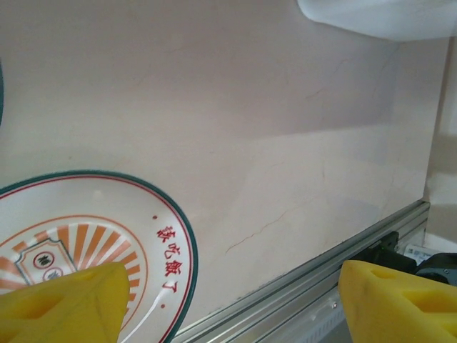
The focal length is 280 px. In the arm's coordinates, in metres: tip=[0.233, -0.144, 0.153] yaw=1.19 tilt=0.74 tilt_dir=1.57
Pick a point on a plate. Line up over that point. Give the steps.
Plate: pixel (68, 221)
Where the gripper would land: (107, 193)
Gap right in the image ≈ -0.026 m
Gap up in the image ≈ -0.015 m
Image right, in the arm's axes = (cos(yaw), sin(yaw)) = (cos(1.19), sin(1.19)) = (0.372, 0.928)
Image up, in the arm's axes = (-sin(yaw), cos(yaw)) = (-0.928, 0.372)
Move = gap right * image right + gap up * image up = -0.026 * (0.372, 0.928) + (-0.015) * (-0.928, 0.372) = (0.004, -0.030) m
Goal = tip + move = (0.233, -0.144) + (0.004, -0.030) = (0.237, -0.174) m
Distance to move = sqrt(0.004^2 + (-0.030)^2) = 0.030 m
Already lined up (within 0.02 m)? 0.030 >= 0.02, so no
